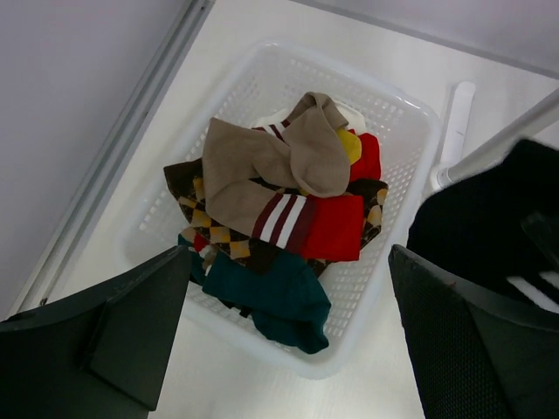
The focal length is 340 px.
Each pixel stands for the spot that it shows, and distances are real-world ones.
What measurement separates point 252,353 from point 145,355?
230 millimetres

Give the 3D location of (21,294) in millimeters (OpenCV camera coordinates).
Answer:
(-343, 111, 441)

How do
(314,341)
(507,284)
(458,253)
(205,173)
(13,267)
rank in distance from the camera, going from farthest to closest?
(13,267)
(205,173)
(314,341)
(458,253)
(507,284)

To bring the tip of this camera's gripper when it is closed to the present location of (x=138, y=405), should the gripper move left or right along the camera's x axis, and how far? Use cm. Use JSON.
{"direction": "left", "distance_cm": 4.5}

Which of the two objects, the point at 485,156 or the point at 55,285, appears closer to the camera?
the point at 485,156

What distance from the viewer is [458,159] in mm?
495

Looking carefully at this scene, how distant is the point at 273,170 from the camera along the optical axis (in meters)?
0.421

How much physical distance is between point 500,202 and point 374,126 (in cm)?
30.0

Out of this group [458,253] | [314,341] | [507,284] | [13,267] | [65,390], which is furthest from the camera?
[13,267]

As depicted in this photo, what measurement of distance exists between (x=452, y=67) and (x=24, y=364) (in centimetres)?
67.3

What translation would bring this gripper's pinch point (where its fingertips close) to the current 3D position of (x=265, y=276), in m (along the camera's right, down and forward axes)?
(-0.022, 0.054, 0.228)

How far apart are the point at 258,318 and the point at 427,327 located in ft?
0.862

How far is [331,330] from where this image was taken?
13.95 inches

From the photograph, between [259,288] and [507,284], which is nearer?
[507,284]

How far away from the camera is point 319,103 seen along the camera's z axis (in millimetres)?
427

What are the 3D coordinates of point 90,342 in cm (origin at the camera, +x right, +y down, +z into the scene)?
(-4.5, 3.1, 7.8)

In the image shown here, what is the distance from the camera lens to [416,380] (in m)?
0.119

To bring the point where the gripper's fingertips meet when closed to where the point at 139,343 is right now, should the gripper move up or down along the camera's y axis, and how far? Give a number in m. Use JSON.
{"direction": "down", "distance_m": 0.021}

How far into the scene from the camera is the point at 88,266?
43.5 cm

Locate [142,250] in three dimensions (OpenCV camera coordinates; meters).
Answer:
(-0.152, 0.043, 0.366)

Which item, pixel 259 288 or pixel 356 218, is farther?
pixel 356 218

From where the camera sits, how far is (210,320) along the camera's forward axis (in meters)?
0.322

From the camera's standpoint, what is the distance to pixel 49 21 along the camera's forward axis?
0.373 meters

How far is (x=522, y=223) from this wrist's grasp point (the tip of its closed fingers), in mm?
124

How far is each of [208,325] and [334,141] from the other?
256mm

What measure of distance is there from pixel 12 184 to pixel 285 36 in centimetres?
45.5

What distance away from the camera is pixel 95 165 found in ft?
1.654
